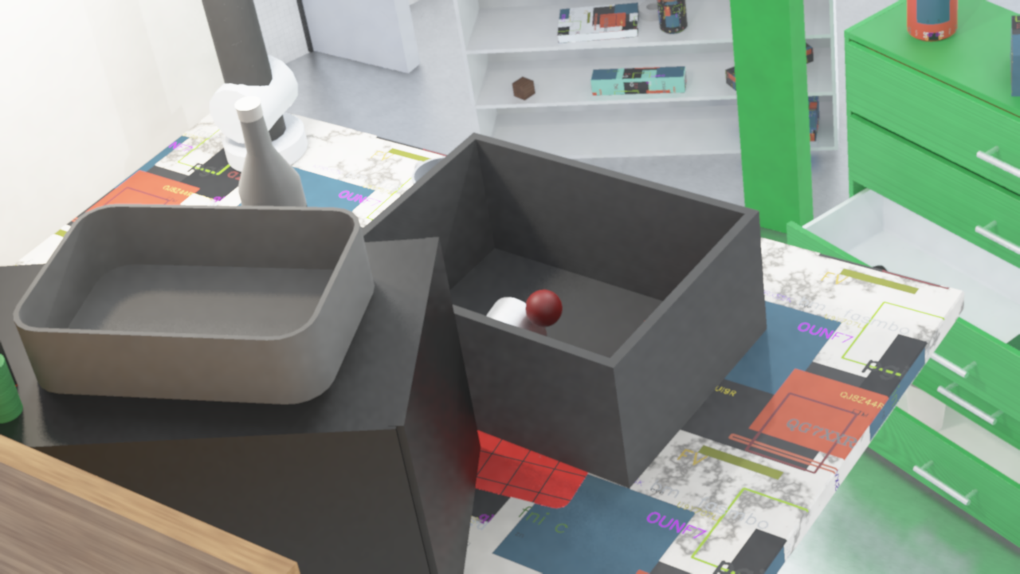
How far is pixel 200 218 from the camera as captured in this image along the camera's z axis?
6.013 ft

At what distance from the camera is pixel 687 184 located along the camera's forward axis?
4.033m

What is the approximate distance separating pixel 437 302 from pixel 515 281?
1.458 ft

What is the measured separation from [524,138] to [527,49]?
11.87 inches

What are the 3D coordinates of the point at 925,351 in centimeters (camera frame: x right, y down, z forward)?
(47.4, 7.4, 207.6)

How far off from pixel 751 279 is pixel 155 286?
66.6 cm

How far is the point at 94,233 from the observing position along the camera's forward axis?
1858 millimetres

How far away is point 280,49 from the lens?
468.8cm

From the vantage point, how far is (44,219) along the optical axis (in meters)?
2.481

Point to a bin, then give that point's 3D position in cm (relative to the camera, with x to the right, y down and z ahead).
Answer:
[198,294], at (-31.4, 0.8, 183.4)

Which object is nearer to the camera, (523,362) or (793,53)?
(523,362)

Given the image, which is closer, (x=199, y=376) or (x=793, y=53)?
(x=199, y=376)

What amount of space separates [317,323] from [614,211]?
0.592m

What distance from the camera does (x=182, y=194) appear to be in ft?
8.321

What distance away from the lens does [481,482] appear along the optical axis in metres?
1.990

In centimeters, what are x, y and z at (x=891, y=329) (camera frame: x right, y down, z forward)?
(44.0, 4.9, 209.9)

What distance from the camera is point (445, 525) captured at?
5.918 ft

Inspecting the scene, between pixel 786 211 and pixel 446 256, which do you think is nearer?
pixel 446 256
